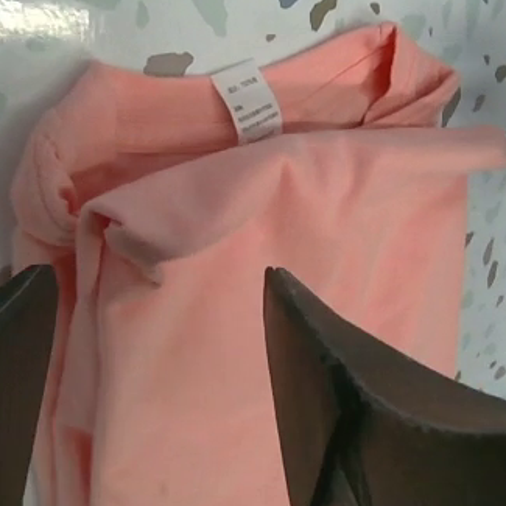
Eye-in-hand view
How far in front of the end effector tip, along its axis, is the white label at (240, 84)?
Approx. 9.7 cm.
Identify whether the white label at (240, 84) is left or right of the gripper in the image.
Right.
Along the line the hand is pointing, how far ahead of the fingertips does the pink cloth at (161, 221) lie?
Approx. 2.1 cm.
